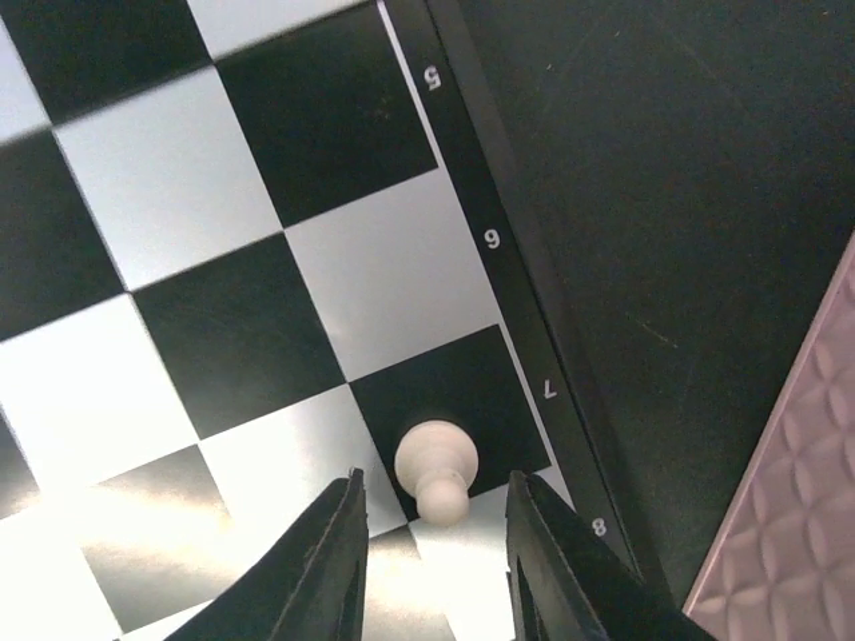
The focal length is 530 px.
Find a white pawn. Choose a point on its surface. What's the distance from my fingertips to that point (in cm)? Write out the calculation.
Where the fingertips would meet: pixel (437, 504), depth: about 9.6 cm
White pawn: pixel (437, 454), depth: about 9.5 cm
Ahead = object depth - fingertip depth = 9.5 - 9.6 = -0.1 cm
Right of the fingertips: about 0.0 cm
Down from the fingertips: about -0.9 cm
Distance = sqrt(ahead^2 + right^2 + down^2) = sqrt((-0.1)^2 + 0.0^2 + (-0.9)^2) = 0.9 cm
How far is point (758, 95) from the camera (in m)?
0.114
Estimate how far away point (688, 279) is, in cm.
11.8
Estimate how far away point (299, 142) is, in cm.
9.6
